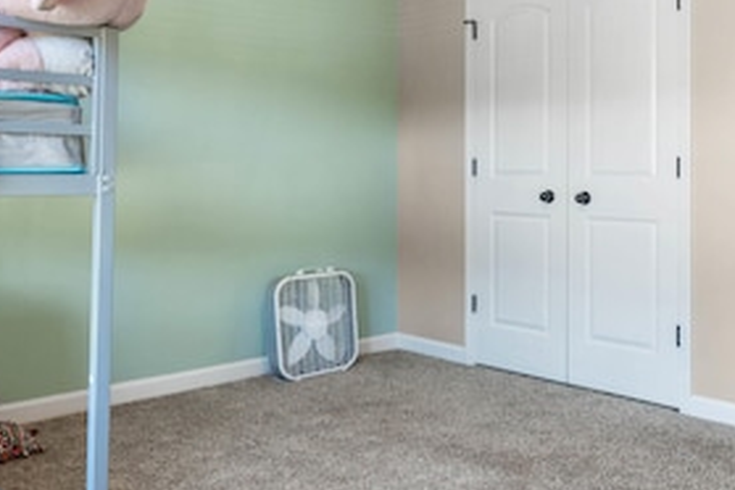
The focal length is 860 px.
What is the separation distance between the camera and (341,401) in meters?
3.80

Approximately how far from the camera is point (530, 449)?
10.3 ft

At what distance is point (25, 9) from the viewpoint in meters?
1.58

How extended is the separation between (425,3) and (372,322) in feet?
5.71

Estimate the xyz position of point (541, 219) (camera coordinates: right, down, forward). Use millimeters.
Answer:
(835, -124, 4085)

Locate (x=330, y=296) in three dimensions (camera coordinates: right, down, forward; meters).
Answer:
(-0.18, 0.25, 4.37)

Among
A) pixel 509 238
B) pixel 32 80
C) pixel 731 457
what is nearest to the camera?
pixel 32 80

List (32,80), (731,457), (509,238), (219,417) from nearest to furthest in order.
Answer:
(32,80) < (731,457) < (219,417) < (509,238)

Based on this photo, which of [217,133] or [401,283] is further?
[401,283]

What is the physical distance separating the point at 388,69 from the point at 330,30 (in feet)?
1.46

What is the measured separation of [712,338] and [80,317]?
2560 millimetres

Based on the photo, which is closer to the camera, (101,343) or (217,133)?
(101,343)

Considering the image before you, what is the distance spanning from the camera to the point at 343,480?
2.87 m

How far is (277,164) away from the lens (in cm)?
423

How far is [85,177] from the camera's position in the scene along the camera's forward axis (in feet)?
5.57

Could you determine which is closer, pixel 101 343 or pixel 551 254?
pixel 101 343

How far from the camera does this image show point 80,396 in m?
3.67

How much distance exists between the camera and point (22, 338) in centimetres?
350

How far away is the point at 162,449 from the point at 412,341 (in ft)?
6.11

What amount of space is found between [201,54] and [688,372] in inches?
98.6

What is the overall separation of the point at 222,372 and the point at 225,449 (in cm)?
95

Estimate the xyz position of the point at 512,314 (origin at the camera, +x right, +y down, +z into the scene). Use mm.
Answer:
(717, 336, 4248)

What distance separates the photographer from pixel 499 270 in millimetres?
4293
